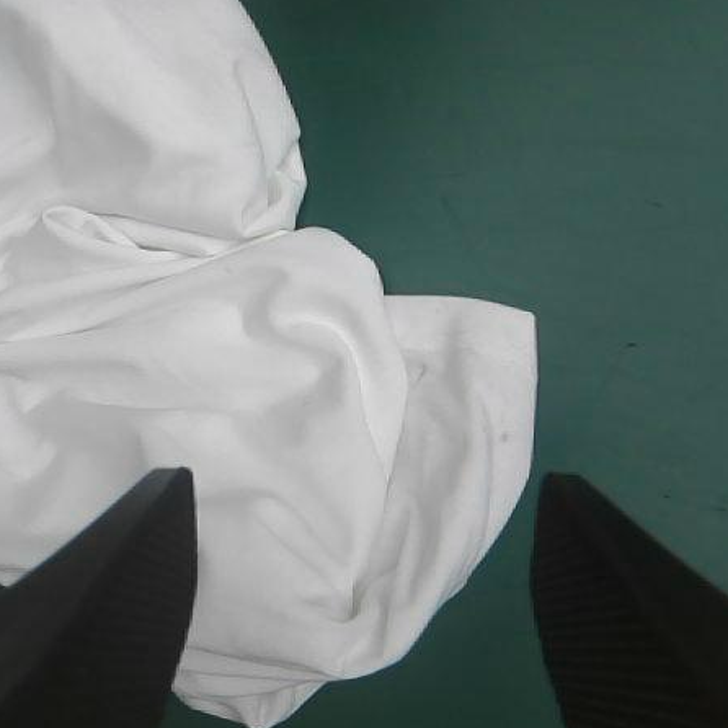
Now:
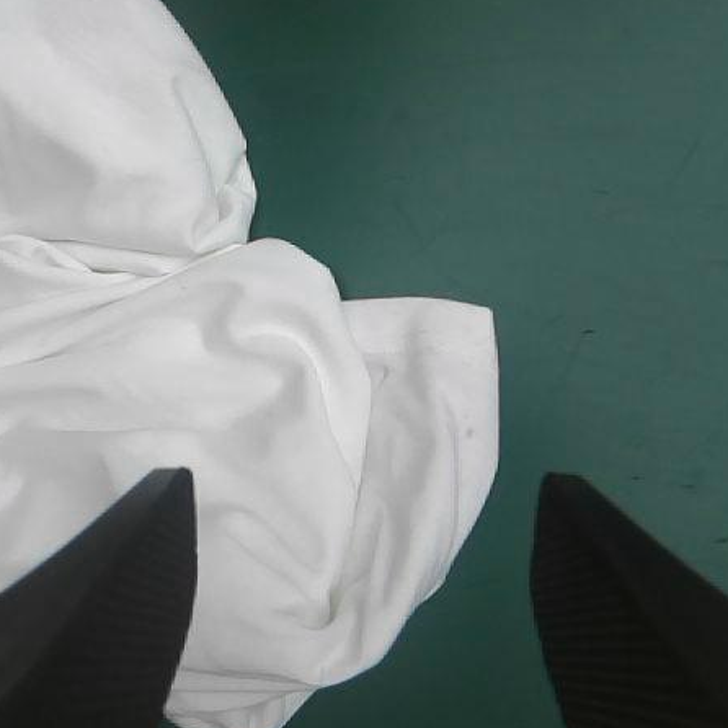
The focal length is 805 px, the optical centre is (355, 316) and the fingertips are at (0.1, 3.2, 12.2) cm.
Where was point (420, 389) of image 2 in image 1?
[458, 389]
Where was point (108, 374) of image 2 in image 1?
[147, 352]
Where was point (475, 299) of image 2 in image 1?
[518, 303]
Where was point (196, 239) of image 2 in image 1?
[245, 223]
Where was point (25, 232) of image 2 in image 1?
[76, 204]
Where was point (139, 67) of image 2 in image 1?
[202, 48]
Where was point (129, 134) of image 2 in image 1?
[187, 114]
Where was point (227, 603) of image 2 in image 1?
[254, 588]
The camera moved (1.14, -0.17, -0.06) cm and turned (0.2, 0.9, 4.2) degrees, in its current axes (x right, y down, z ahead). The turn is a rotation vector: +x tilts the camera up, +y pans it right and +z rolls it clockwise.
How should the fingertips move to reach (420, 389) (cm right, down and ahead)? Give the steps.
Match in image 1: (458, 389)
Lens distortion: small
With the camera's turn undone = (458, 389) rotated by (-0.2, -0.9, -4.2) degrees = (450, 384)
Shift in x = 450 − 420 = 30 px
Pixels from centre = 450 − 355 = 95 px
Depth = (focal length × move right − pixels from centre × move ahead) / shift = (805 × 1.14 − 95 × (-0.06)) / 30 = (917.7 − (-5.7)) / 30 = 923.4 / 30 = 30.8 cm
Right of the camera = (x − centre x) × depth / focal length = (420 − 355) × 30.8 / 805 = 2.5 cm
Down from the camera = (y − centre y) × depth / focal length = (389 − 316) × 30.8 / 805 = 2.8 cm
From the fingertips = (right, down, depth) − fingertips = (2.5, 2.8, 30.8) − (0.1, 3.2, 12.2) = (2.4, -0.4, 18.6) cm
Would the fingertips close on that exact spot? no
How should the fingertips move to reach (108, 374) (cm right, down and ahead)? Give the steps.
Match in image 1: (147, 352)
Lens distortion: small
With the camera's turn undone = (147, 352) rotated by (-0.2, -0.9, -4.2) degrees = (137, 371)
Shift in x = 137 − 108 = 29 px
Pixels from centre = 137 − 355 = -218 px
Depth = (focal length × move right − pixels from centre × move ahead) / shift = (805 × 1.14 − (-218) × (-0.06)) / 29 = (917.7 − 13.08) / 29 = 904.62 / 29 = 31.2 cm
Right of the camera = (x − centre x) × depth / focal length = (108 − 355) × 31.2 / 805 = -9.6 cm
Down from the camera = (y − centre y) × depth / focal length = (374 − 316) × 31.2 / 805 = 2.2 cm
From the fingertips = (right, down, depth) − fingertips = (-9.6, 2.2, 31.2) − (0.1, 3.2, 12.2) = (-9.7, -1.0, 19.0) cm
Would the fingertips close on that exact spot? no
